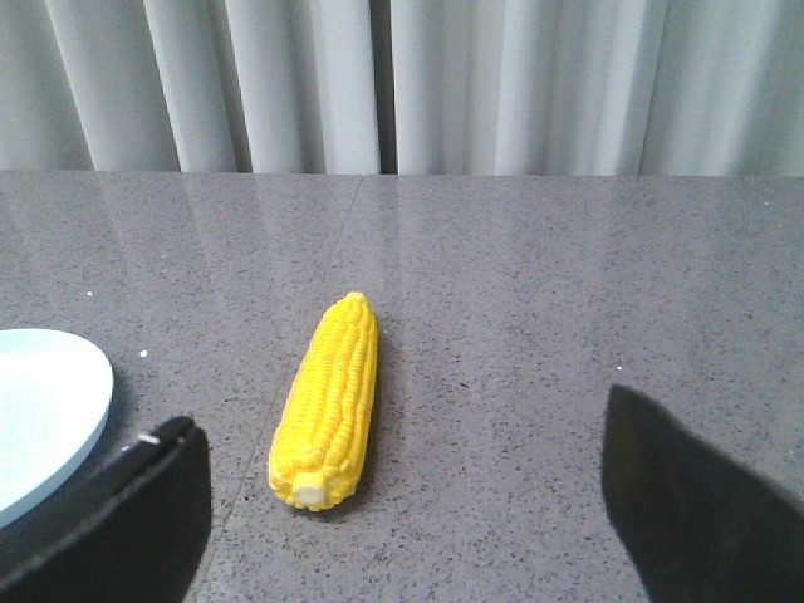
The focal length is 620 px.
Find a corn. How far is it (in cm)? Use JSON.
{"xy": [317, 455], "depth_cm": 30.6}
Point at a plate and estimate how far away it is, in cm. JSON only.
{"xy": [57, 377], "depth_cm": 42.0}
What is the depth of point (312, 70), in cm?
68.9
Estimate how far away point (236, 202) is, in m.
0.659
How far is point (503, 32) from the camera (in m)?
0.632
